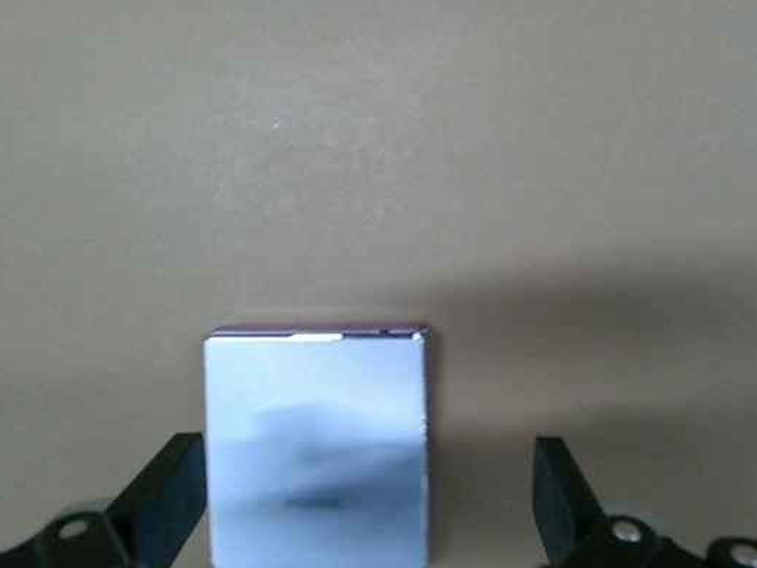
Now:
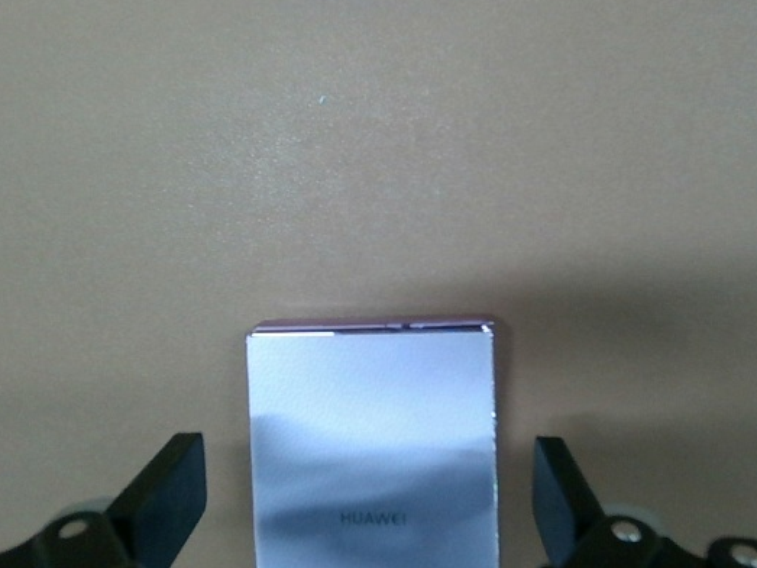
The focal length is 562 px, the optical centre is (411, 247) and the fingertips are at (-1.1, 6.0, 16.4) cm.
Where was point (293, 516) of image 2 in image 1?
[244, 501]
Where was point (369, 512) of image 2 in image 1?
[312, 498]
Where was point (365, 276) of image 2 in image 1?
[315, 285]
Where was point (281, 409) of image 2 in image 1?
[234, 405]
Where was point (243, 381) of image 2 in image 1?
[201, 380]
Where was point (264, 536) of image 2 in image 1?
[218, 520]
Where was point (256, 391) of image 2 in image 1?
[212, 389]
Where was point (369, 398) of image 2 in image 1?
[312, 396]
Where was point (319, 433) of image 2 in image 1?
[268, 427]
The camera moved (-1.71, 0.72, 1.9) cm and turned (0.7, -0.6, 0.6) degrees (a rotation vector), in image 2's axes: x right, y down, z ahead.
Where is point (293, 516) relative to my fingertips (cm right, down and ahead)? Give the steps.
Same point in image 1: (244, 501)
Lens distortion: small
Corrected for the turn = (244, 501) rotated by (-0.7, 0.6, -0.6) degrees = (252, 510)
Parallax in x = 252 - 293 = -41 px
Pixels from centre = 252 - 411 = -159 px
Depth = (focal length × move right - pixels from centre × move ahead) / parallax = (562 × (-1.71) - (-159) × 1.9) / (-41) = (-961.02 - (-302.1)) / (-41) = -658.92 / (-41) = 16.1 cm
Right of the camera = (x - centre x) × depth / focal length = (293 - 411) × 16.1 / 562 = -3.4 cm
Down from the camera = (y - centre y) × depth / focal length = (516 - 247) × 16.1 / 562 = 7.7 cm
From the fingertips = (right, down, depth) - fingertips = (-3.4, 7.7, 16.1) - (-1.1, 6.0, 16.4) = (-2.3, 1.7, -0.3) cm
Between the fingers? maybe
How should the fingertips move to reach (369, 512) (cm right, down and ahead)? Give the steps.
Same point in image 1: (312, 498)
Lens distortion: small
Corrected for the turn = (312, 498) rotated by (-0.7, 0.6, -0.6) degrees = (320, 507)
Parallax in x = 320 - 369 = -49 px
Pixels from centre = 320 - 411 = -91 px
Depth = (focal length × move right - pixels from centre × move ahead) / parallax = (562 × (-1.71) - (-91) × 1.9) / (-49) = (-961.02 - (-172.9)) / (-49) = -788.12 / (-49) = 16.1 cm
Right of the camera = (x - centre x) × depth / focal length = (369 - 411) × 16.1 / 562 = -1.2 cm
Down from the camera = (y - centre y) × depth / focal length = (512 - 247) × 16.1 / 562 = 7.6 cm
From the fingertips = (right, down, depth) - fingertips = (-1.2, 7.6, 16.1) - (-1.1, 6.0, 16.4) = (-0.1, 1.6, -0.3) cm
Between the fingers? maybe
